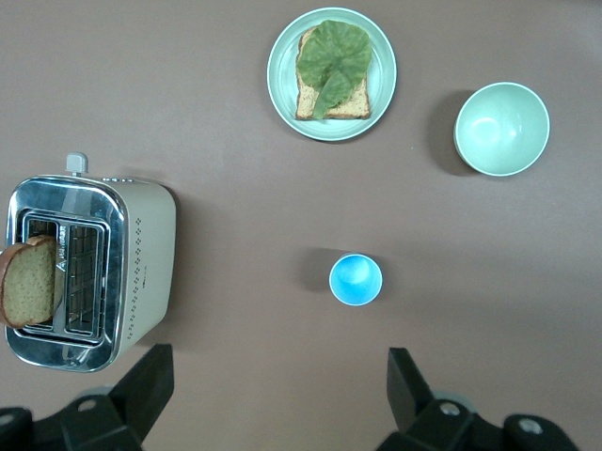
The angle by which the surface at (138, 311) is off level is 90°.
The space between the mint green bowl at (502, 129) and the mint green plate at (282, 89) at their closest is 10.2 cm.
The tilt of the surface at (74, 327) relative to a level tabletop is 11°.
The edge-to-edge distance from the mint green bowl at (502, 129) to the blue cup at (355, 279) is 21.0 cm.
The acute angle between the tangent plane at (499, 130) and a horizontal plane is 7°.
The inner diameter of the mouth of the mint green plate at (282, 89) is 18.9 cm.
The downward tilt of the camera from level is 84°.
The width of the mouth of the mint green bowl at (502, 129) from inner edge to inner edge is 12.2 cm.
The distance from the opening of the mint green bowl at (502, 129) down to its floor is 3.6 cm.
